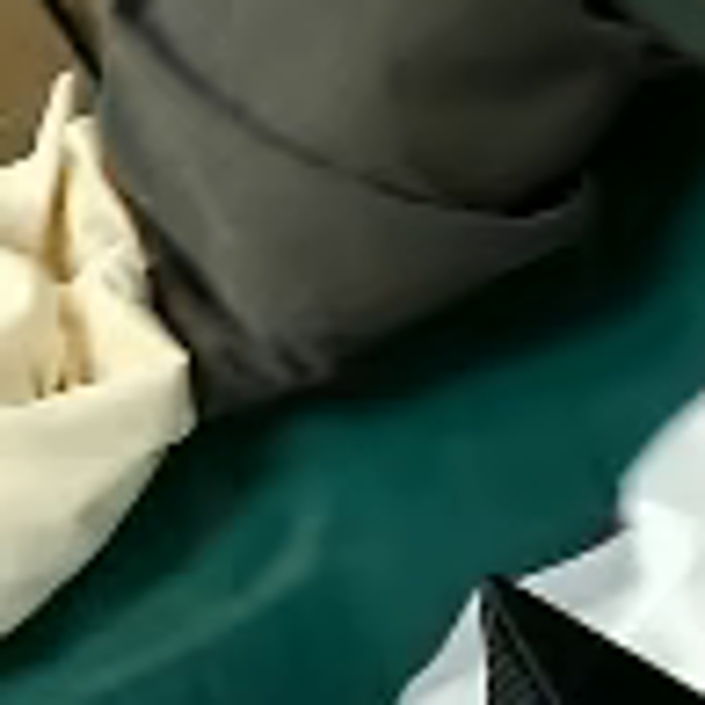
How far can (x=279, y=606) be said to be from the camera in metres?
0.51

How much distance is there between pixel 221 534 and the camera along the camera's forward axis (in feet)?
1.76

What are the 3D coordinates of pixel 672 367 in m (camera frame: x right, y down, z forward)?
(0.086, 0.004, 0.471)

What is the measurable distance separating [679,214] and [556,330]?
0.05 m

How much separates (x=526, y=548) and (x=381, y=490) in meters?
0.06

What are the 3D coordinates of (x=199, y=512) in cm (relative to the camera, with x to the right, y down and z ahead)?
(-5.0, 5.3, 54.7)

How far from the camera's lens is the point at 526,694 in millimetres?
155

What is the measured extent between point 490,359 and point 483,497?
0.04m

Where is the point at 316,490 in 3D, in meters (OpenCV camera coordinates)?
(-0.011, 0.043, 0.523)

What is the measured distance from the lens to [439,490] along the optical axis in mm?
497

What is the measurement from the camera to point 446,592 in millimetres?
481

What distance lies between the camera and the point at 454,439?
50.2cm

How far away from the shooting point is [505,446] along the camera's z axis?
1.609ft

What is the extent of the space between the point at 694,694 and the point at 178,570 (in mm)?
407

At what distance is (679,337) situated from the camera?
0.47 m

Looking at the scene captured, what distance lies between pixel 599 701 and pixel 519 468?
1.132 ft

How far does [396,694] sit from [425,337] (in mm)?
112

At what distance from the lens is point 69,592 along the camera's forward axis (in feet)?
1.85
